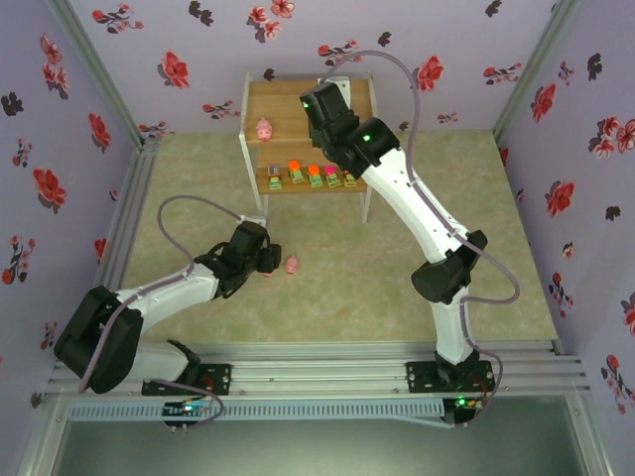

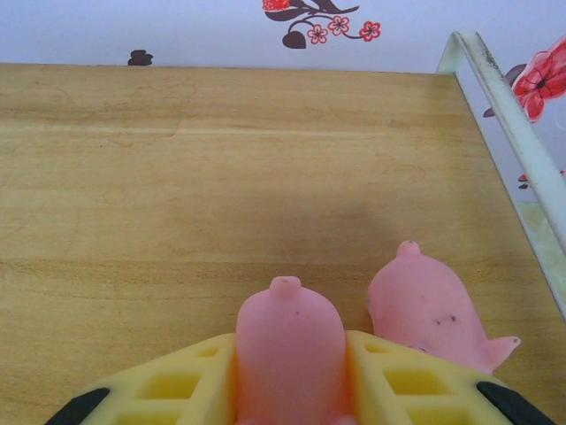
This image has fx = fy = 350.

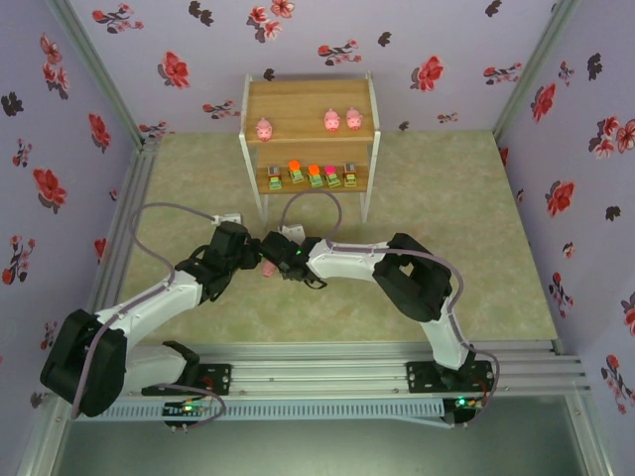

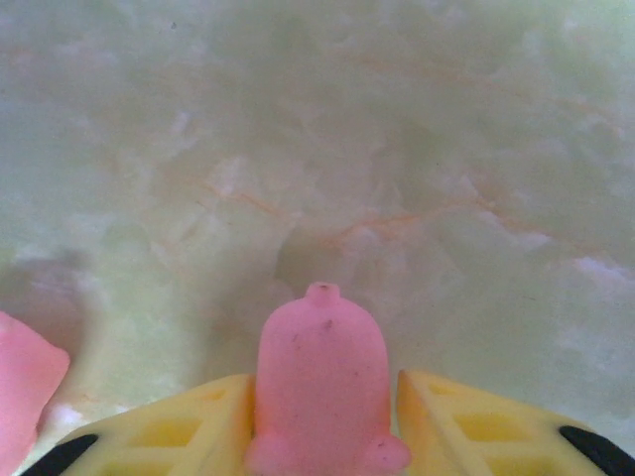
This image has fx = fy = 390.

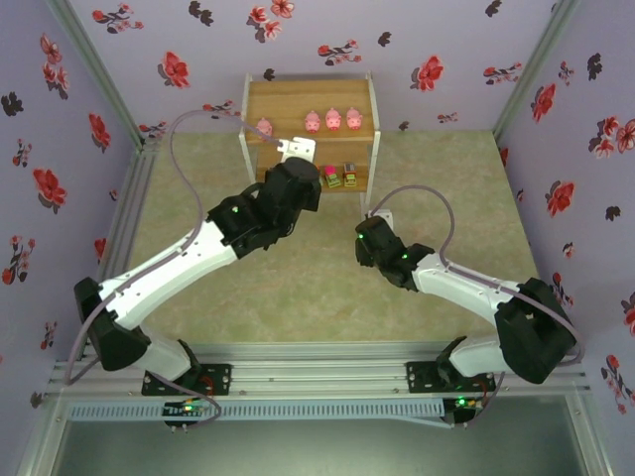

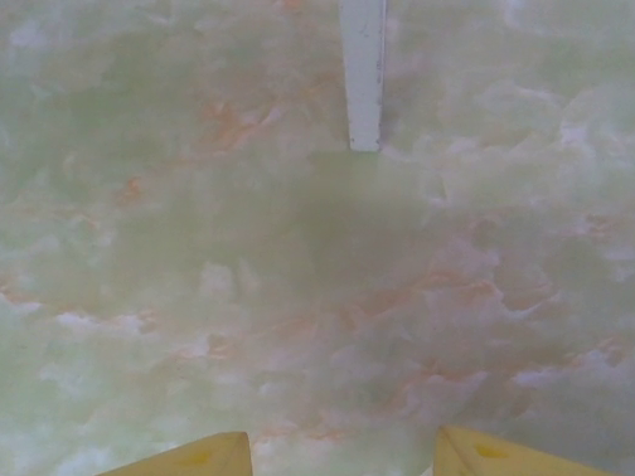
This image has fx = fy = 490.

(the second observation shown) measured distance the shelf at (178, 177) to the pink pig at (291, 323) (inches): 4
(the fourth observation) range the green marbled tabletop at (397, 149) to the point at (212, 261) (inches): 2
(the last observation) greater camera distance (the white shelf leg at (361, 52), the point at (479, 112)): point at (479, 112)
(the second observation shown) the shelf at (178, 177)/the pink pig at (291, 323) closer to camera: pink pig
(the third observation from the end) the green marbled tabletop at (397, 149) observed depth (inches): 4
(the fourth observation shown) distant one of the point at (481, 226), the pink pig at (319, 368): point at (481, 226)
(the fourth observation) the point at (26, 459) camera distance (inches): 4
